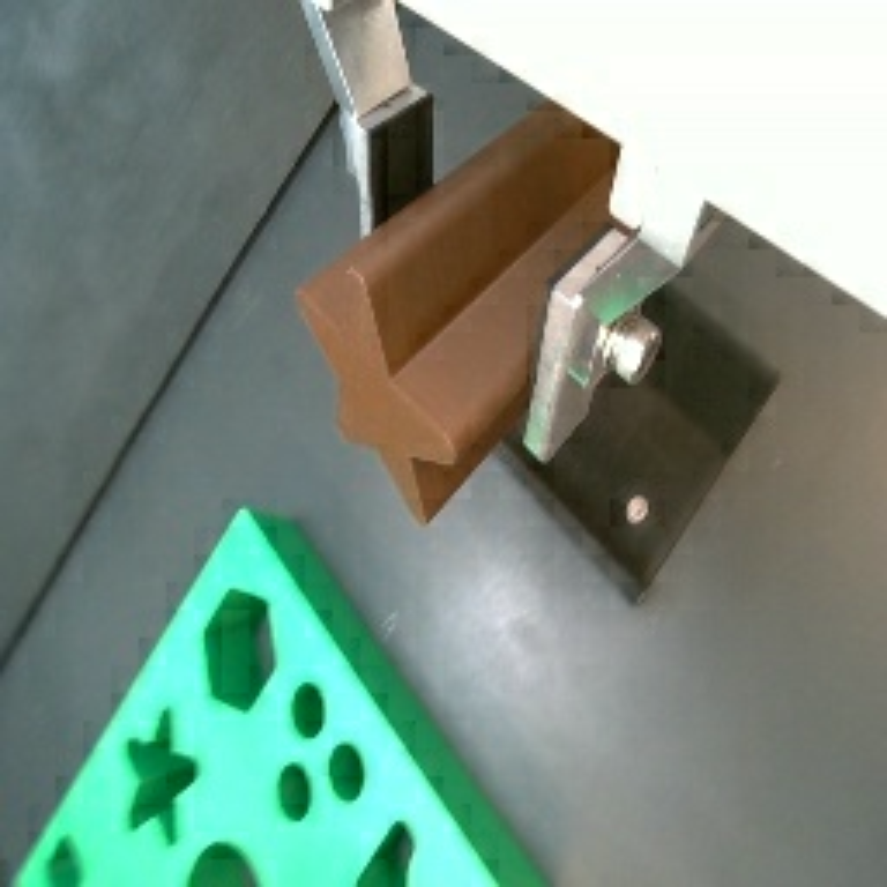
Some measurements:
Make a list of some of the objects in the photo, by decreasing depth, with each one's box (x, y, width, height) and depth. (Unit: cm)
green shape sorter board: [17, 509, 527, 378], 29.2 cm
black metal plate: [506, 288, 270, 311], 29.1 cm

